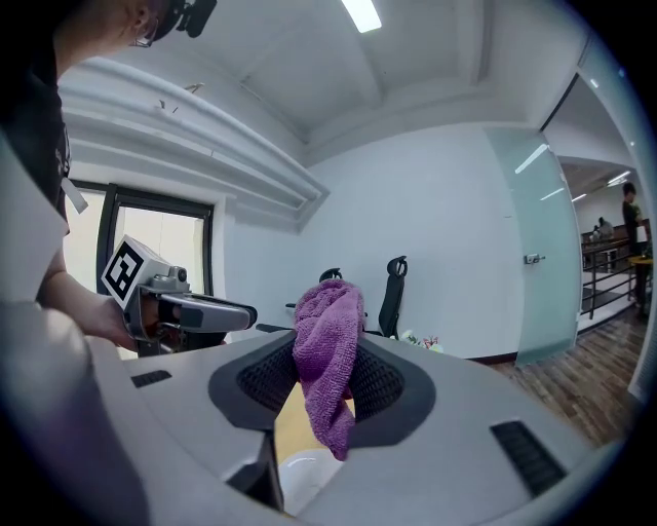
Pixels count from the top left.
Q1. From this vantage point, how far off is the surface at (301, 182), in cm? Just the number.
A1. 163.0

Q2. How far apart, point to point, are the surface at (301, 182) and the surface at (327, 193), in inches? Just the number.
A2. 14.7

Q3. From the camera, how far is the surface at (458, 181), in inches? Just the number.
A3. 43.4

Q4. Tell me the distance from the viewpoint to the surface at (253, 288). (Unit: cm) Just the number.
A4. 139.2

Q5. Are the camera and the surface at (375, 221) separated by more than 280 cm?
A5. no

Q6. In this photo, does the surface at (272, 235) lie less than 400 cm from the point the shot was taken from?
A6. yes

